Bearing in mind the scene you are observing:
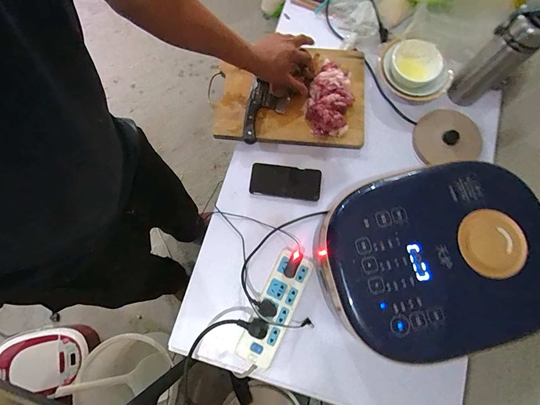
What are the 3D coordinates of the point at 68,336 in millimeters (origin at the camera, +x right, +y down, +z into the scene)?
(-778, 519, 1129)

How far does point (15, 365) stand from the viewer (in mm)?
1053

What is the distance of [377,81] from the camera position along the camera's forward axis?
2.450 feet

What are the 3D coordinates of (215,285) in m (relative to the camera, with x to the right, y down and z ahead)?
(-0.121, 0.183, 0.645)

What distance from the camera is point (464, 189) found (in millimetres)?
437

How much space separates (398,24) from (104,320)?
60.12 inches

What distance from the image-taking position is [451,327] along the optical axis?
0.389 metres

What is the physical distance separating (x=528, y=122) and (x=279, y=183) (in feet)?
1.994

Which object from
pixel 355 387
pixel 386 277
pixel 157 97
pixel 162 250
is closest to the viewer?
pixel 386 277

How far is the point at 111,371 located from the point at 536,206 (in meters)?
1.332

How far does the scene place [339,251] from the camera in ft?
1.414

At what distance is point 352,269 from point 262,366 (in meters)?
0.303

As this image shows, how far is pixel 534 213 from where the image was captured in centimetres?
41.9

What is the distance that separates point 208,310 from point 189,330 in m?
0.054

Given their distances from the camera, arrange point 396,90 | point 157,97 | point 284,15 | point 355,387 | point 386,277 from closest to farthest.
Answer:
point 386,277 < point 355,387 < point 396,90 < point 284,15 < point 157,97

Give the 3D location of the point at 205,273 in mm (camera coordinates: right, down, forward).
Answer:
(-143, 158, 651)

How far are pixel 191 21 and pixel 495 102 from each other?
72.6cm

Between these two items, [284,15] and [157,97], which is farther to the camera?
[157,97]

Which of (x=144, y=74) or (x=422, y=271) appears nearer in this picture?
(x=422, y=271)

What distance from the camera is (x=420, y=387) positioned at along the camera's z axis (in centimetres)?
60.3

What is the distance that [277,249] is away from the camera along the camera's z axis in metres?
0.658

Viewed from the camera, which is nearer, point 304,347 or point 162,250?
point 304,347

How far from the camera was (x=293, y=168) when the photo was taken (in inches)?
27.77
